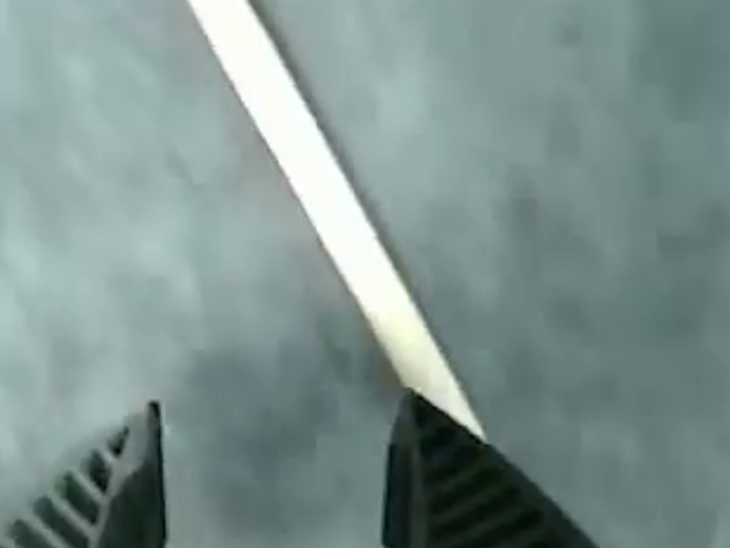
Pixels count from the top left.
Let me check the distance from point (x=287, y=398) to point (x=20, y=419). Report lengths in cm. 3.4
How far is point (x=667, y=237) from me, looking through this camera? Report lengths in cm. 13.7
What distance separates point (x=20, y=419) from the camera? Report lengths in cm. 13.2
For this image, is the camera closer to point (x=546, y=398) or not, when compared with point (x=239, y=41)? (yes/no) no
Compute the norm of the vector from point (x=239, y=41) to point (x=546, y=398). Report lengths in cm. 6.1
